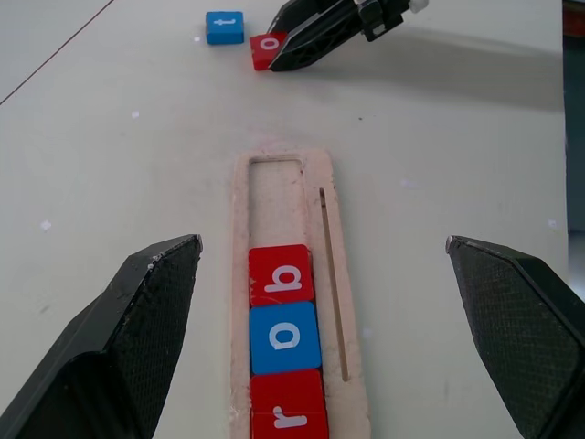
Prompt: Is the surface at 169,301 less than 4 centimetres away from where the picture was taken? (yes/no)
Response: No

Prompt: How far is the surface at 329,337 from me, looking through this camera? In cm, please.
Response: Around 16.9 centimetres

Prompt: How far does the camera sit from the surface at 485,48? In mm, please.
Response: Around 287 millimetres

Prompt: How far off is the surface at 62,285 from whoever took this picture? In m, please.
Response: Around 0.186 metres

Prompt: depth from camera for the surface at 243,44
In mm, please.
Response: Around 288 millimetres

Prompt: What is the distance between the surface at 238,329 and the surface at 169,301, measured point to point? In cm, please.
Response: Around 9.9 centimetres

